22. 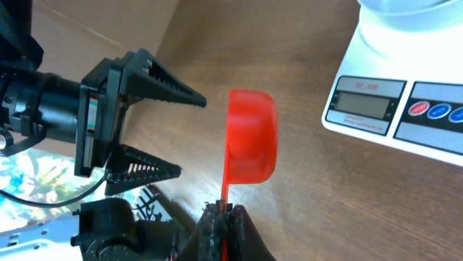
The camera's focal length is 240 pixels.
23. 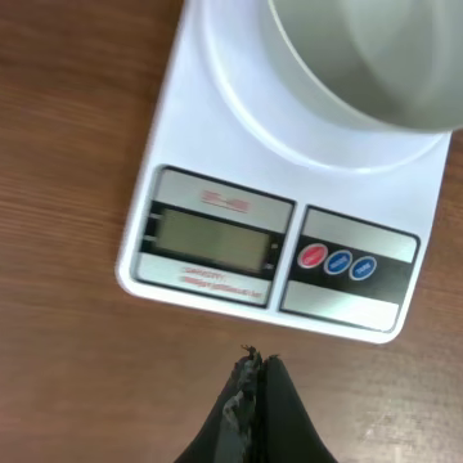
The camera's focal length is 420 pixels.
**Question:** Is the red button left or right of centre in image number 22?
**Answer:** right

